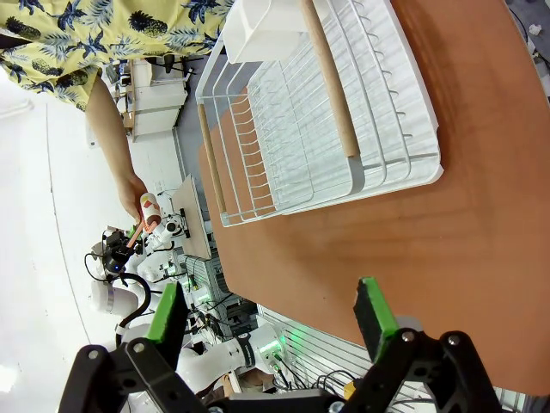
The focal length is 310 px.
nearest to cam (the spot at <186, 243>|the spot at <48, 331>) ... the spot at <186, 243>
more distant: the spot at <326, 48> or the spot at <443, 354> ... the spot at <326, 48>
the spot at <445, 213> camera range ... 33 centimeters
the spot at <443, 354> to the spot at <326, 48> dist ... 26 centimeters
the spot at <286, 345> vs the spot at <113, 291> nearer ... the spot at <113, 291>
